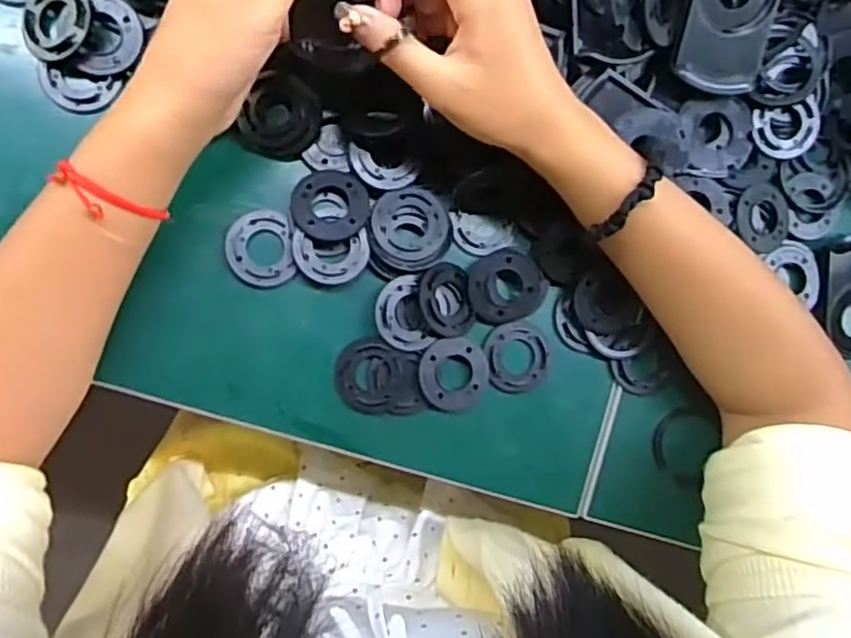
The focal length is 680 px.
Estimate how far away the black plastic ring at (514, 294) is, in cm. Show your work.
Endpoints: (467, 286), (548, 286)
Real span ≈ 5.0 cm
Span in the image = 548 − 467 = 81 px
Distance = focal length × real span ÷ span in the image = 680 × 5.0 ÷ 81 = 42.0 cm
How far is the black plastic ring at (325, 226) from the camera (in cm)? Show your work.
Endpoints: (290, 206), (369, 206)
Real span ≈ 4.6 cm
Span in the image = 369 − 290 = 79 px
Distance = focal length × real span ÷ span in the image = 680 × 4.6 ÷ 79 = 39.6 cm
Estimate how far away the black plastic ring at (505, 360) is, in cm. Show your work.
Endpoints: (516, 321), (516, 393)
Real span ≈ 4.5 cm
Span in the image = 393 − 321 = 72 px
Distance = focal length × real span ÷ span in the image = 680 × 4.5 ÷ 72 = 42.5 cm
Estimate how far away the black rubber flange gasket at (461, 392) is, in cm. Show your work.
Endpoints: (453, 337), (453, 412)
Real span ≈ 4.6 cm
Span in the image = 412 − 337 = 75 px
Distance = focal length × real span ÷ span in the image = 680 × 4.6 ÷ 75 = 41.7 cm
